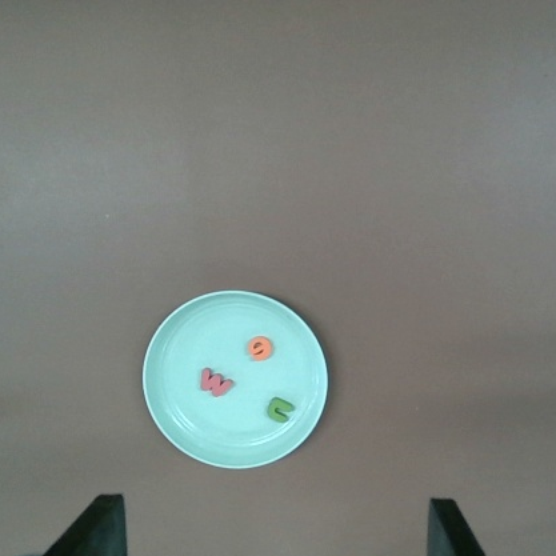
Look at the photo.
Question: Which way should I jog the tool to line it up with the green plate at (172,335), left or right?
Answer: left

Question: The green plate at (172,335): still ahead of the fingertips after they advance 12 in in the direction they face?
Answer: Yes

